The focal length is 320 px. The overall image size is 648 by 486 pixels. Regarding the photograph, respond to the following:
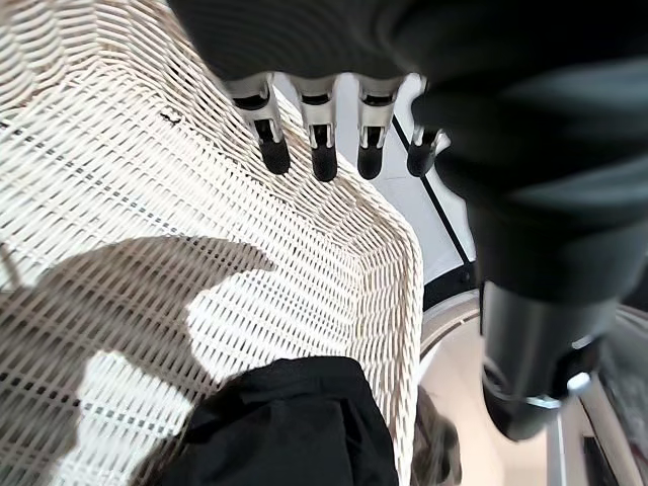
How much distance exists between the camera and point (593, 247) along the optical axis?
0.056 m

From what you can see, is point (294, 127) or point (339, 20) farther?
point (294, 127)

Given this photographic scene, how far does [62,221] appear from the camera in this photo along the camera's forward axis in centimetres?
19.5

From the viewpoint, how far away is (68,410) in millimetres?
170

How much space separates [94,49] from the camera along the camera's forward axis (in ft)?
0.720

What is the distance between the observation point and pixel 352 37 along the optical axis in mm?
68

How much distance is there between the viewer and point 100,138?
0.220 metres

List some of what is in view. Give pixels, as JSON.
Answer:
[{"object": "black garment", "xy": [295, 426]}, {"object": "weave", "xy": [133, 203]}]

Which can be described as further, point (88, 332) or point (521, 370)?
point (88, 332)

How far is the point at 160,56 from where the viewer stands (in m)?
0.234

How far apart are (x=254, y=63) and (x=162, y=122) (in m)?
0.214

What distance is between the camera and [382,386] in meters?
0.259

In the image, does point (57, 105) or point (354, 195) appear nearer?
point (57, 105)

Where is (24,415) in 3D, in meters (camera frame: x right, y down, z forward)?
(-0.153, 0.078, 0.159)

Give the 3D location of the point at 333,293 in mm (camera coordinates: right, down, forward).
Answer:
(3, 32, 313)

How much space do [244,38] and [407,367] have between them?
0.245 meters

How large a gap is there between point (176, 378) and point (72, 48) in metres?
0.225

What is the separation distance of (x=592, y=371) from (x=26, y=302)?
24.5cm
